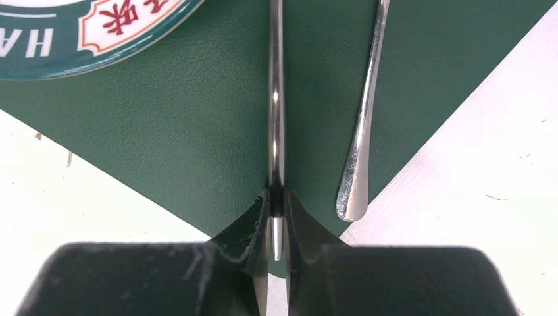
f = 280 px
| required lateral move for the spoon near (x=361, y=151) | Right. |
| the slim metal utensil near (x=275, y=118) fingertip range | 1.5 in. |
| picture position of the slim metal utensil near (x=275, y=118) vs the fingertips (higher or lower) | Higher. |
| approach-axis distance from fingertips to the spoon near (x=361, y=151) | 0.5 in. |
